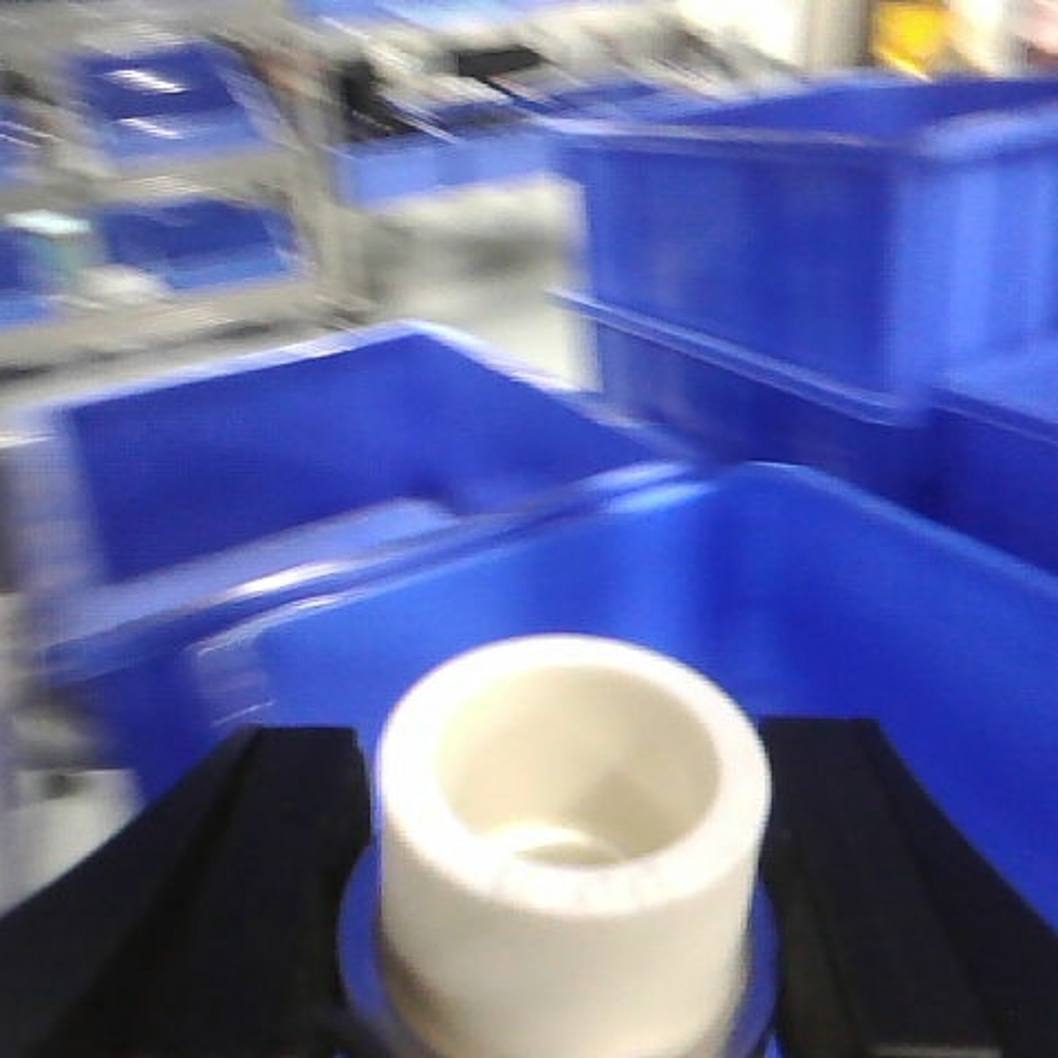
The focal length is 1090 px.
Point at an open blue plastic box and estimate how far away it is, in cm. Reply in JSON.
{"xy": [1003, 664], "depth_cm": 49.3}
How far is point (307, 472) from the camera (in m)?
1.001
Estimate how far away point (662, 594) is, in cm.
62.9
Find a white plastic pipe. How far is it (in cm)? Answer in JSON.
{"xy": [574, 818], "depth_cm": 11.4}
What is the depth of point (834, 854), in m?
0.091
